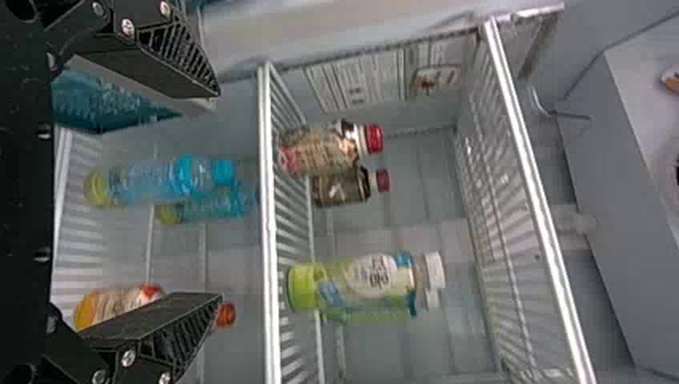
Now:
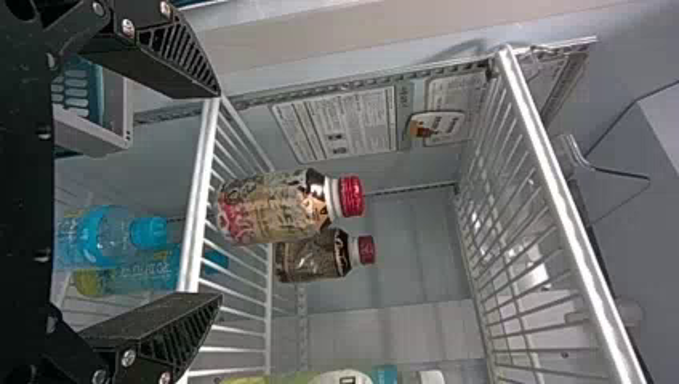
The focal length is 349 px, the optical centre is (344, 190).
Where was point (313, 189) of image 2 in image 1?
[346, 134]
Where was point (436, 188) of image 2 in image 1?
[438, 128]
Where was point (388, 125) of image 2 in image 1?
[398, 79]
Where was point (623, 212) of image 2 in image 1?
[589, 143]
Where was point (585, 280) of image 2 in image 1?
[529, 188]
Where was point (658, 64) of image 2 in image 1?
[618, 21]
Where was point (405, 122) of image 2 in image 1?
[412, 76]
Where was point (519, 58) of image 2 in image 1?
[500, 25]
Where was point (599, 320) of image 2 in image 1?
[535, 212]
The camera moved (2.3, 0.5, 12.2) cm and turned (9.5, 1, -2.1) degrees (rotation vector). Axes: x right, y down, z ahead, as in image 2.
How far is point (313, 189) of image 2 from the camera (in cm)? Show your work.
Same point in image 1: (346, 134)
Lens distortion: small
With the camera's turn undone = (346, 134) rotated by (-9.5, -1, 2.1) degrees = (341, 192)
Parallax in x = 341 - 313 = 28 px
Pixels from centre = 341 - 344 = -3 px
Depth = (focal length * move right - pixels from centre * move ahead) / parallax = (349 * 2.3 - (-3) * 12.2) / 28 = (802.7 - (-36.6)) / 28 = 839.3 / 28 = 30.0 cm
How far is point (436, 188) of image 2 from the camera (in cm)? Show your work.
Same point in image 1: (438, 128)
Lens distortion: small
With the camera's turn undone = (438, 128) rotated by (-9.5, -1, 2.1) degrees = (431, 190)
Parallax in x = 431 - 436 = -5 px, too small to triangulate
Depth: about 60.6 cm
